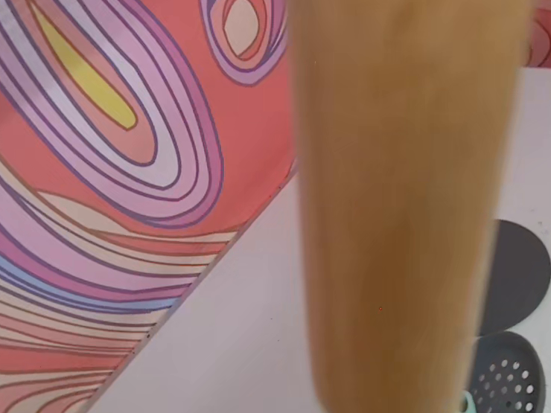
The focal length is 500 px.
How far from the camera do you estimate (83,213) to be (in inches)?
24.09

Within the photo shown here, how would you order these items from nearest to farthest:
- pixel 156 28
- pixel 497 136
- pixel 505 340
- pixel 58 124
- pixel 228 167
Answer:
pixel 497 136 < pixel 505 340 < pixel 58 124 < pixel 156 28 < pixel 228 167

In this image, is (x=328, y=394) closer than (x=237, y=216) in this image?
Yes

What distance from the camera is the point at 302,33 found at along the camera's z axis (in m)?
0.041

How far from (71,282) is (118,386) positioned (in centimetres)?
12.4

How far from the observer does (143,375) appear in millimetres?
593

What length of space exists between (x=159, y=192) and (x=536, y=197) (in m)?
0.449

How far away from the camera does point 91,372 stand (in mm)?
633

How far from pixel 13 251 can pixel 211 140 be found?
0.260 m

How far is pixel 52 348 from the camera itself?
1.982ft

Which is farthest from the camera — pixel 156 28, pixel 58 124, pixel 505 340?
pixel 156 28

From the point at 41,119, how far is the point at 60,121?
1.8 cm

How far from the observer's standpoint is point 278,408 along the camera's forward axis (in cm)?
47.4

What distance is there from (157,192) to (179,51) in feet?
0.522

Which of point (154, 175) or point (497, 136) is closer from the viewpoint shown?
point (497, 136)

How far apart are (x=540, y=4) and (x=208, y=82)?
0.461m

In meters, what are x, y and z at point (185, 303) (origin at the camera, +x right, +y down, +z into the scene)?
(-0.111, 0.119, 0.653)

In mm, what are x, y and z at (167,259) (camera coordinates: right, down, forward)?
(-135, 69, 684)

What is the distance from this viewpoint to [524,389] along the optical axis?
0.329 meters

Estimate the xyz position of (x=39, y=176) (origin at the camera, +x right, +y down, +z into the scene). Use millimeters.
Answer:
(-239, -23, 581)

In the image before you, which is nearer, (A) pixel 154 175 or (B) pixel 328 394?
(B) pixel 328 394

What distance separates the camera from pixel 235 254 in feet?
2.219

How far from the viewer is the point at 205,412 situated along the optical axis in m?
0.512
